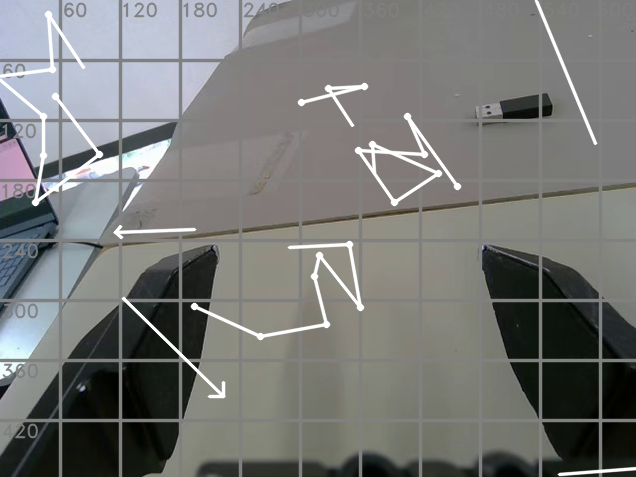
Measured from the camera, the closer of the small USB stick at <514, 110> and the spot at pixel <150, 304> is the spot at pixel <150, 304>.
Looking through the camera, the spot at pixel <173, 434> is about 0.07 meters away.
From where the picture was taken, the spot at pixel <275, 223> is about 0.22 meters away.
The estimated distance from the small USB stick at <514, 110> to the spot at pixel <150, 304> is 0.21 meters.
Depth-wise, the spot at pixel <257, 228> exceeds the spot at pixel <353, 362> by 0.08 meters.
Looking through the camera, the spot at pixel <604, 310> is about 0.07 meters away.
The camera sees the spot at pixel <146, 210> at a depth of 0.28 meters.
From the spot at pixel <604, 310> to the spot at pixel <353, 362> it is 0.09 meters.
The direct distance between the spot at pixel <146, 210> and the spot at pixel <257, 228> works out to 0.11 meters.
